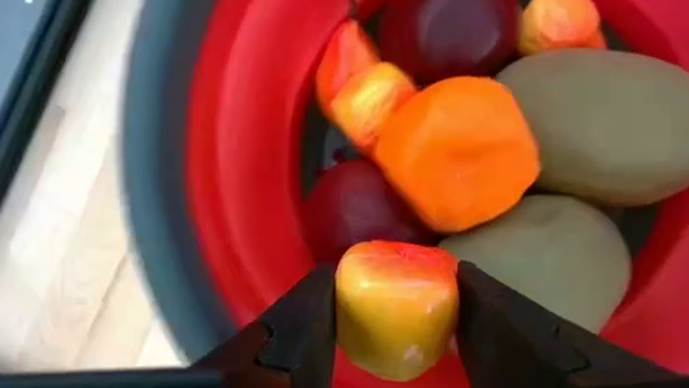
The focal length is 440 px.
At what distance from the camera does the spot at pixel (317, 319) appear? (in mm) 76 mm
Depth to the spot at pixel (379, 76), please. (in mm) 135 mm
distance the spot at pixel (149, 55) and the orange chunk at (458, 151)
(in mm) 84 mm
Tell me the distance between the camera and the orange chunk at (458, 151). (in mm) 114 mm
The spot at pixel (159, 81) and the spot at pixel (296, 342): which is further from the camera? The spot at pixel (159, 81)
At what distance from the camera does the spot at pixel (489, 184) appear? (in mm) 118 mm
